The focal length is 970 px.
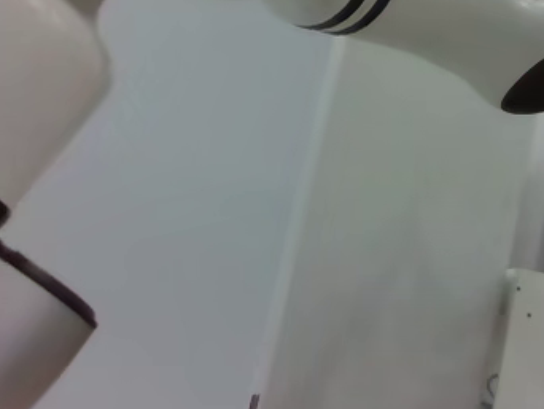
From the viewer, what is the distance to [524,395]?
6.120ft

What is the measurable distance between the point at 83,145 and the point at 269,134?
0.160m

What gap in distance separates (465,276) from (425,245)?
3.97 inches

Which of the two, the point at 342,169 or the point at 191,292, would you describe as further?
the point at 342,169

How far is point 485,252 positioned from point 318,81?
119.4 centimetres

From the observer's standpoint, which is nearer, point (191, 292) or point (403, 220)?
point (191, 292)

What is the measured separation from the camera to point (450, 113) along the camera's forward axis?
1.985m

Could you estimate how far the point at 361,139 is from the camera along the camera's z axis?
199.0 cm

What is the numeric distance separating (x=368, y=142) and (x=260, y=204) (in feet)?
3.832

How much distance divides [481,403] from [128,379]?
4.091 feet

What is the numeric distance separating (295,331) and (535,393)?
0.483 meters

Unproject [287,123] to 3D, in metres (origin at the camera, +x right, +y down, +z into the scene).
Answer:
(0.013, -0.071, 0.849)

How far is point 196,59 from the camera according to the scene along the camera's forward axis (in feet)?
2.797

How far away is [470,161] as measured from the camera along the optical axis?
1975mm

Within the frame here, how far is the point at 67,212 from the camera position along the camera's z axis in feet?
2.772

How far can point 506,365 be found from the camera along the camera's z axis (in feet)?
6.160

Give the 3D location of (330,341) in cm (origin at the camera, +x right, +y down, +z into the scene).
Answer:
(11.7, 27.4, 196.2)

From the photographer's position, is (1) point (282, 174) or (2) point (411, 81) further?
(2) point (411, 81)

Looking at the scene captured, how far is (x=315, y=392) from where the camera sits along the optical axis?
1.956 meters

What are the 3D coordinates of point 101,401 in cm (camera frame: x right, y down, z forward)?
(-14.0, 16.3, 83.6)

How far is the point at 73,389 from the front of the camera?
83.6 cm
